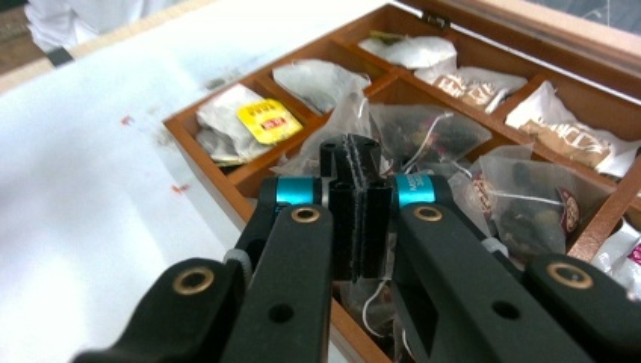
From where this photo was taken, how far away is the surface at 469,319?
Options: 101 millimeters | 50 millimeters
50 millimeters
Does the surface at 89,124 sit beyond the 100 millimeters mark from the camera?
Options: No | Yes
Yes
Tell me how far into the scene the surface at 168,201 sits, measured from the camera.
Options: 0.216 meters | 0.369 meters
0.216 meters
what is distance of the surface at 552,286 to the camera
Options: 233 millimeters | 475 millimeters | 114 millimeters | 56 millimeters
56 millimeters
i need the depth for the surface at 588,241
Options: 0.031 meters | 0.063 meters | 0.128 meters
0.128 meters
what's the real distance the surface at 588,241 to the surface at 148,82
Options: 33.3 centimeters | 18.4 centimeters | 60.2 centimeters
33.3 centimeters
